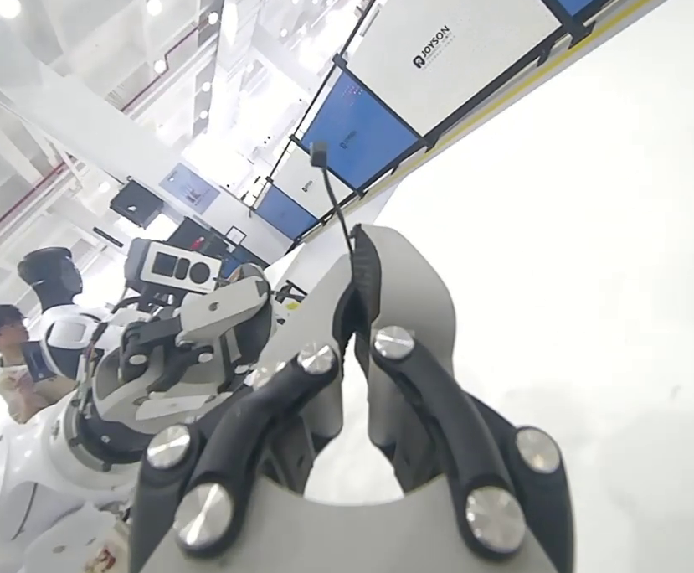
**Question:** Determine whether the spot at [237, 415] is located at a distance greater than 50 mm from the camera.
**Answer:** Yes.

**Question:** The spot at [60, 462] or the spot at [7, 205], farther from camera? Answer in a sentence.
**Answer:** The farther one is the spot at [7, 205].

**Question:** what depth is the spot at [539, 69] at
Answer in a sentence.
**Answer:** It's 1803 mm away.

